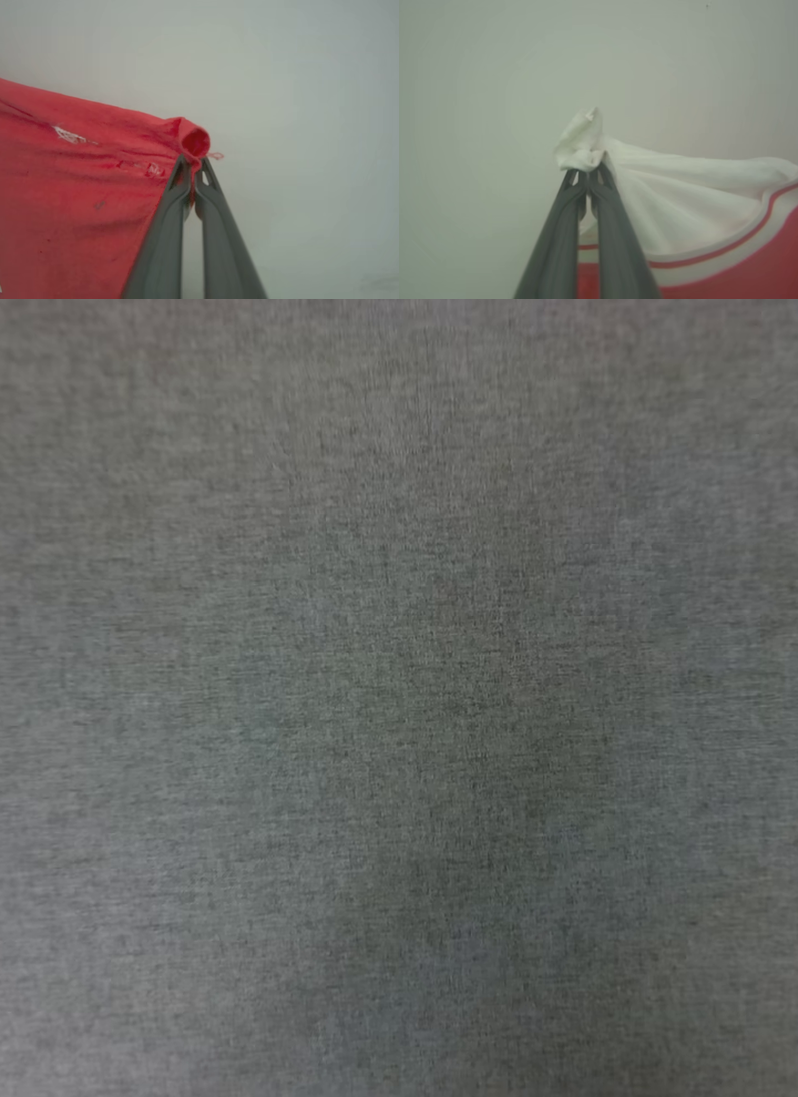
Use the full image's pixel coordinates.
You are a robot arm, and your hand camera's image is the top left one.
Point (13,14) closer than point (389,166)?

Yes.

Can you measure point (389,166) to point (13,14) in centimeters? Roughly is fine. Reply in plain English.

It comes to 48 cm.

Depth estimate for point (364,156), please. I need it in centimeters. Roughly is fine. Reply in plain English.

25 cm.

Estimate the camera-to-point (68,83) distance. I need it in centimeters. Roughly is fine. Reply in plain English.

About 23 cm.

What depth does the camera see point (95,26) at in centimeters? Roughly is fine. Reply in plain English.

20 cm from the camera.

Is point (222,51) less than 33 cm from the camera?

Yes.

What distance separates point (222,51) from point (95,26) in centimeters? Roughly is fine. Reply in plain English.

Just about 13 cm.

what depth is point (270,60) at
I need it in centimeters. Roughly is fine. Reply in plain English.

Estimated at 21 cm.

